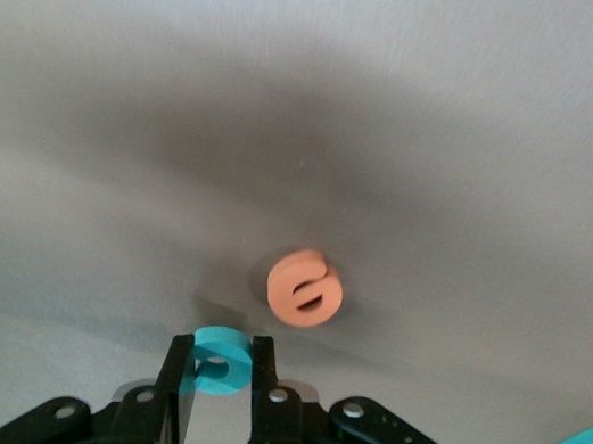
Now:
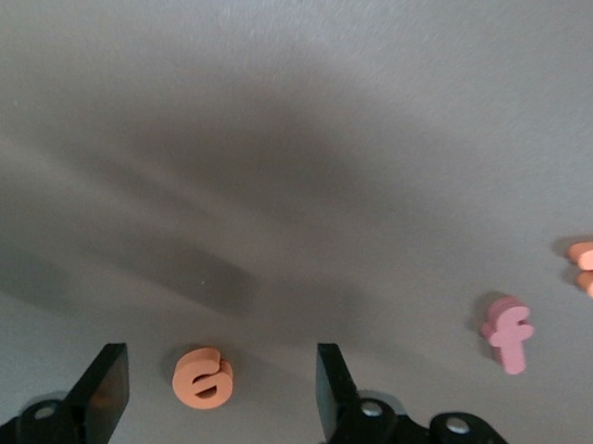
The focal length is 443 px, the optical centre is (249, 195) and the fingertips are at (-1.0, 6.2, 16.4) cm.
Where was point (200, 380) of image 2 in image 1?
[302, 289]
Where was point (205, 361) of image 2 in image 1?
[307, 264]
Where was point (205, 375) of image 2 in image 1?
[308, 282]
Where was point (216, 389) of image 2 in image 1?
[322, 300]
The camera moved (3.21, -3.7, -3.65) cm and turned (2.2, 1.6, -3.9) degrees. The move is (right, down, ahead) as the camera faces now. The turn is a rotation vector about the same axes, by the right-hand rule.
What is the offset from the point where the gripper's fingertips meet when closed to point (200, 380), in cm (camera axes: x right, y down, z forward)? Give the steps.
Same point in image 1: (302, 289)
Lens distortion: small
Without the rotation = (302, 289) rotated by (-2.2, -1.6, 3.9) degrees = (283, 310)
Disparity in x = 283 - 200 = 83 px
Pixels from centre = 283 - 249 = 34 px
Depth = (focal length * move right - pixels from centre * move ahead) / disparity = (443 * 3.21 - 34 * (-3.65)) / 83 = (1422.03 - (-124.1)) / 83 = 1546.13 / 83 = 18.6 cm
Right of the camera = (x - centre x) * depth / focal length = (200 - 249) * 18.6 / 443 = -2.1 cm
Down from the camera = (y - centre y) * depth / focal length = (380 - 195) * 18.6 / 443 = 7.8 cm
Offset = (right, down, depth) - fingertips = (-2.1, 7.8, 18.6) - (-1.0, 6.2, 16.4) = (-1.1, 1.6, 2.2) cm
Between the fingers? no
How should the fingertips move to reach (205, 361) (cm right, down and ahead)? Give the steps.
Same point in image 1: (307, 264)
Lens distortion: small
Without the rotation = (307, 264) rotated by (-2.2, -1.6, 3.9) degrees = (289, 285)
Disparity in x = 289 - 205 = 84 px
Pixels from centre = 289 - 249 = 40 px
Depth = (focal length * move right - pixels from centre * move ahead) / disparity = (443 * 3.21 - 40 * (-3.65)) / 84 = (1422.03 - (-146)) / 84 = 1568.03 / 84 = 18.7 cm
Right of the camera = (x - centre x) * depth / focal length = (205 - 249) * 18.7 / 443 = -1.9 cm
Down from the camera = (y - centre y) * depth / focal length = (361 - 195) * 18.7 / 443 = 7.0 cm
Offset = (right, down, depth) - fingertips = (-1.9, 7.0, 18.7) - (-1.0, 6.2, 16.4) = (-0.9, 0.8, 2.3) cm
Between the fingers? no
